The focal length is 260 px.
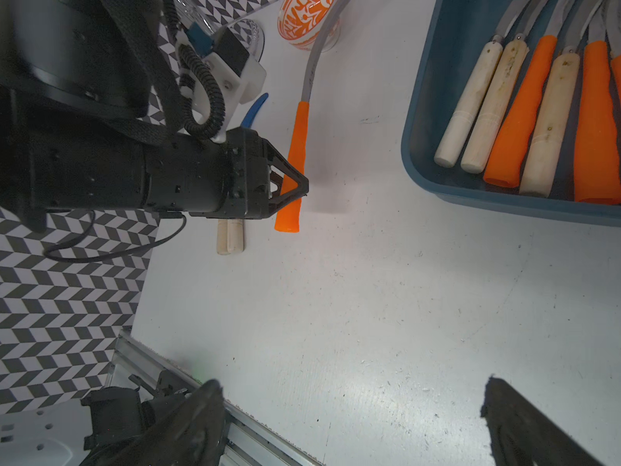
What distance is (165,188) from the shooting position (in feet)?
0.657

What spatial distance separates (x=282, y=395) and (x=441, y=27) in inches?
17.51

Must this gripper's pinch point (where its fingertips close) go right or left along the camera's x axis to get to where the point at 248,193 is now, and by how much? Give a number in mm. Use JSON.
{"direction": "left", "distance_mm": 61}

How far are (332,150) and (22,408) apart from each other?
75.4 centimetres

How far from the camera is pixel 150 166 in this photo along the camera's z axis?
19.0 centimetres

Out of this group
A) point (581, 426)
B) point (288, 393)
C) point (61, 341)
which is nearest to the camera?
point (581, 426)

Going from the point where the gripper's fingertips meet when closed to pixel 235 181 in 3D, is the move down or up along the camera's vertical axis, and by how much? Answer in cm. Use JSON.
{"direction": "up", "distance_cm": 9.2}

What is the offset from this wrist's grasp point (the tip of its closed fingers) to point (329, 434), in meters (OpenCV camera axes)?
(0.011, 0.170, 0.211)

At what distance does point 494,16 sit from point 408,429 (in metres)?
0.433

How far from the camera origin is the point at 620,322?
0.622 ft

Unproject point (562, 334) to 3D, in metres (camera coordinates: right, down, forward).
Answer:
(0.217, 0.082, 0.207)

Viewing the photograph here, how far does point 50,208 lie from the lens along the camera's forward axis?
0.163 metres

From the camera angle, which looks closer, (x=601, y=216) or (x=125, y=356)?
(x=601, y=216)

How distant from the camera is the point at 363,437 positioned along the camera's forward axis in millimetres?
282

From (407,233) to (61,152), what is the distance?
0.292 meters

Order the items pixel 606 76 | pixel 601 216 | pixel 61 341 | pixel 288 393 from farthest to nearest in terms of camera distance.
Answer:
1. pixel 61 341
2. pixel 288 393
3. pixel 606 76
4. pixel 601 216

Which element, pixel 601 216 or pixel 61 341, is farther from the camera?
pixel 61 341

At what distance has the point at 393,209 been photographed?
31.2 centimetres

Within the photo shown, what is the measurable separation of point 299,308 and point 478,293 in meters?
0.218

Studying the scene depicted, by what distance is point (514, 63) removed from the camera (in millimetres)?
248

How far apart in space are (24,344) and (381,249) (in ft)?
2.231

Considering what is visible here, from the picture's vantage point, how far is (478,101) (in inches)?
10.39

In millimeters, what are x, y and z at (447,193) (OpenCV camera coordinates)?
(114, -31, 209)

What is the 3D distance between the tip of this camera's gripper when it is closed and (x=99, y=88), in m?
0.186

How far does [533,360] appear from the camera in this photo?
21.4 cm

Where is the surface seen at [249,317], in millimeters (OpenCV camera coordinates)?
(-92, 121, 408)

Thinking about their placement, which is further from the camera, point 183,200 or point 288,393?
point 288,393
